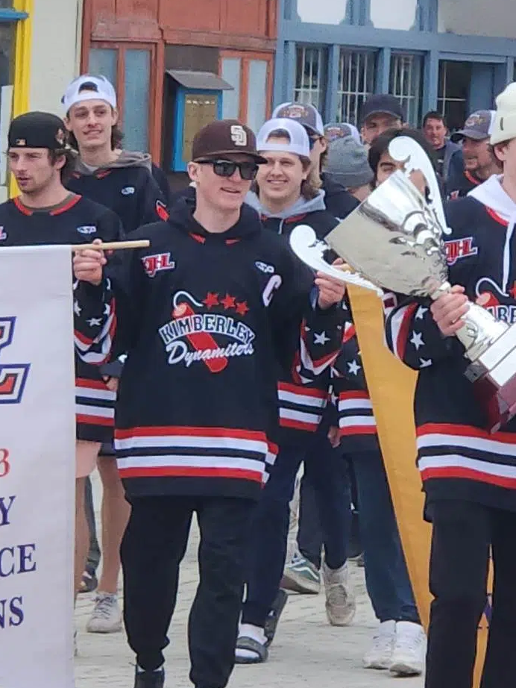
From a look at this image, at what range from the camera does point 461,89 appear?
27.2m

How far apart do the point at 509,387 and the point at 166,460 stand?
154cm

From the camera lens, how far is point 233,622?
889 centimetres

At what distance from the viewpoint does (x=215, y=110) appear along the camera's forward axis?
23167mm

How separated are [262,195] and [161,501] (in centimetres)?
209

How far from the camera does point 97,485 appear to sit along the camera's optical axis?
15.9m

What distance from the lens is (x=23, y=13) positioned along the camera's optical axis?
20.9m

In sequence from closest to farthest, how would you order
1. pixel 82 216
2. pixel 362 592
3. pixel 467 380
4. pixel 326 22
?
pixel 467 380
pixel 82 216
pixel 362 592
pixel 326 22

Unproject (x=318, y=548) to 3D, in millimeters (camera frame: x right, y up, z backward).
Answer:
(254, -863, -12358)

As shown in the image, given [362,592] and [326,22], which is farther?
[326,22]

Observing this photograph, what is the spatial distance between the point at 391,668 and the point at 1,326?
7.32ft

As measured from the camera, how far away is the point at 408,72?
26.3 meters

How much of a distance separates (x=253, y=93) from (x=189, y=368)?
14.9 m

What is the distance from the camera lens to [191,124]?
22.8 meters

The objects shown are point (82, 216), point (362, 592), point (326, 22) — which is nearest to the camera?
point (82, 216)

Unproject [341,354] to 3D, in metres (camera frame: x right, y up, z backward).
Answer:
(0.30, -0.04, -10.41)

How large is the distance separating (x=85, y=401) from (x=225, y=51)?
42.8 feet

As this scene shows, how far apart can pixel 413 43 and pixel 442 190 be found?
12.4 metres

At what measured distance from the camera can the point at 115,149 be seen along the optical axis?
11.5 metres

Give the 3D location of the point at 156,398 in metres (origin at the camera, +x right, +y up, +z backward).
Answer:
(-0.31, -0.16, -8.86)

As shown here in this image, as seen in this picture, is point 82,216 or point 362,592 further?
point 362,592

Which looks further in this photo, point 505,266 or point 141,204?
point 141,204

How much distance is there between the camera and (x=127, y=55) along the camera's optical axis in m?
22.1
